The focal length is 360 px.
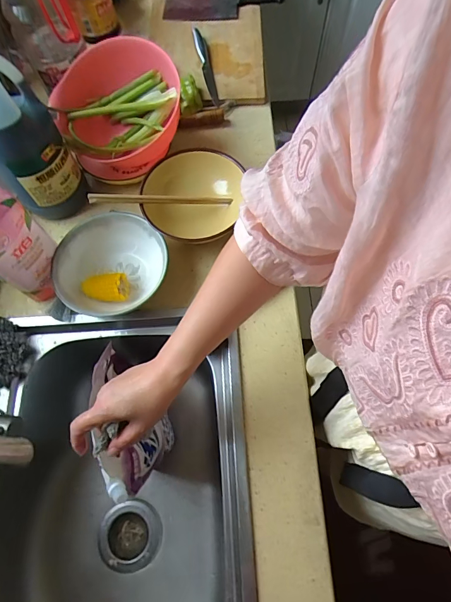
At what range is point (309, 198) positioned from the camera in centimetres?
27.1

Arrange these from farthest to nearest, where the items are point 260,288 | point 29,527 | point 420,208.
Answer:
point 29,527
point 260,288
point 420,208

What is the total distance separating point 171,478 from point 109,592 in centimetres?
19.0

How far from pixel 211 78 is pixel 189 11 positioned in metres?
0.121

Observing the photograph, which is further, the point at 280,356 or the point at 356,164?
the point at 280,356

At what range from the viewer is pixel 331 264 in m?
0.359

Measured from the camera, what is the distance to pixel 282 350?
0.553m

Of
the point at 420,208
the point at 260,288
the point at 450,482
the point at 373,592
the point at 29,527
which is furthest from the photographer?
the point at 373,592

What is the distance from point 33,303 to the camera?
1.876 feet

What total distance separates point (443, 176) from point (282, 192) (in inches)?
5.30

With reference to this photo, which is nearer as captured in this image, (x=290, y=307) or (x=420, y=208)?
(x=420, y=208)

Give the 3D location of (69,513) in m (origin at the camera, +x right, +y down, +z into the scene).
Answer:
(-0.267, 0.364, 0.615)

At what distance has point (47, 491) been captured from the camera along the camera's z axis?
0.611m

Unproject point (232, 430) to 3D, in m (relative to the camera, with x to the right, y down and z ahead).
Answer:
(0.010, 0.186, 0.514)

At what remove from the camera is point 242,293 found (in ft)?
1.209

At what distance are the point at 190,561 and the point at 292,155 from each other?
65.0 centimetres

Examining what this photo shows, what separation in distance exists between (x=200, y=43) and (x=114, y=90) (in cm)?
17.5

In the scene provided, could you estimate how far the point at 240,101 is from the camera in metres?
0.664

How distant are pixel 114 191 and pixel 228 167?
0.699ft

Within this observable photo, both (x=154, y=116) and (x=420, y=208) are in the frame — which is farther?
(x=154, y=116)

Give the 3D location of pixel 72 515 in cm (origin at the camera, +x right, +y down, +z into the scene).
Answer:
(-26.2, 36.7, 61.5)

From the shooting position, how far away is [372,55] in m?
0.199

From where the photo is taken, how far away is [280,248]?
332 mm
